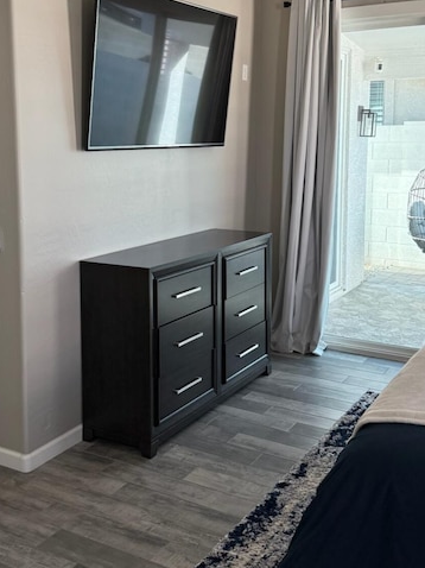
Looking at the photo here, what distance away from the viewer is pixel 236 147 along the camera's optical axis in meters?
5.00

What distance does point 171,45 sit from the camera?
12.7 ft

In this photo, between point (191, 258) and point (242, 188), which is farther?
point (242, 188)

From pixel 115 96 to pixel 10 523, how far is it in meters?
2.04

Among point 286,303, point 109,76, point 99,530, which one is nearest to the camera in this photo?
point 99,530

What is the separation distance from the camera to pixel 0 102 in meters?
3.11

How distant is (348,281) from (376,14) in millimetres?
2010

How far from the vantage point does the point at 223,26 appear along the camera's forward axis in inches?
169

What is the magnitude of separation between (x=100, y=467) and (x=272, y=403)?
1.21 m

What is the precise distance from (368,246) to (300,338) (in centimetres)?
93

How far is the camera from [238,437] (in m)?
3.79

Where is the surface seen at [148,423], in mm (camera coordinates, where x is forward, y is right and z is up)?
(3506, -309, -667)

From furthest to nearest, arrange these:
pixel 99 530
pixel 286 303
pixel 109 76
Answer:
pixel 286 303, pixel 109 76, pixel 99 530

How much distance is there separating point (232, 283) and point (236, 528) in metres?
1.57

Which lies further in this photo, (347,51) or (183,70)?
(347,51)

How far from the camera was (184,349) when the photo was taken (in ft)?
12.2

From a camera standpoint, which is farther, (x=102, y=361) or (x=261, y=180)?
(x=261, y=180)

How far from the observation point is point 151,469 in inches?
135

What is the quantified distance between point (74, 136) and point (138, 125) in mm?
458

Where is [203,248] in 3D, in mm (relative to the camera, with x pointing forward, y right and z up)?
(3936, -51, 196)

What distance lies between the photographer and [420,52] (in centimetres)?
486

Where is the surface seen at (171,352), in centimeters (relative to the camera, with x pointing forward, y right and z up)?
(361, -21, -34)

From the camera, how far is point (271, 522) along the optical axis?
2962mm
